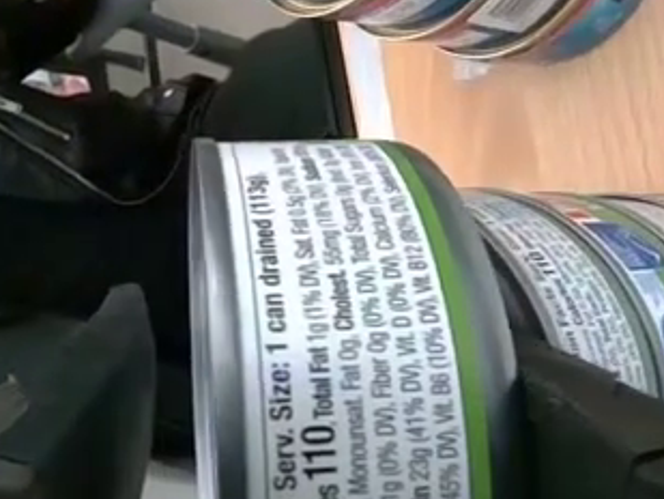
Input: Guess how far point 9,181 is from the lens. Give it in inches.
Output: ~29.2 in
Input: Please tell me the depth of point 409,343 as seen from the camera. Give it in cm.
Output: ~8.3 cm
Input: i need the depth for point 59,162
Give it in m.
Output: ~0.755 m
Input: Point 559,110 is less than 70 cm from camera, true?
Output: Yes
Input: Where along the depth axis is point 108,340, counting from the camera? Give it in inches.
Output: ~3.4 in
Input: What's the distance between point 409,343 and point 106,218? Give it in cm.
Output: ~74.3 cm
